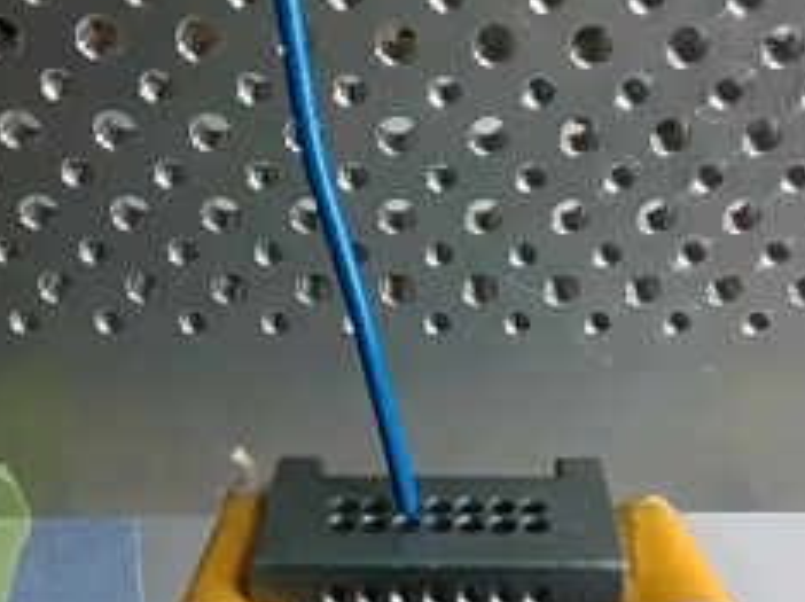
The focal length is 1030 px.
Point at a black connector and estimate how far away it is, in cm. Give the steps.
Pixel: (435, 548)
Opposite edges: (256, 546), (617, 546)
Size in pixels = 617 − 256 = 361 px
True size ≈ 4.1 cm
Depth = focal length × true size ÷ size in pixels = 1030 × 4.1 ÷ 361 = 11.7 cm
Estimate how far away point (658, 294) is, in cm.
25.5
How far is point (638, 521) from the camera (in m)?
0.13
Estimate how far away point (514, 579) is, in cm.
11.7
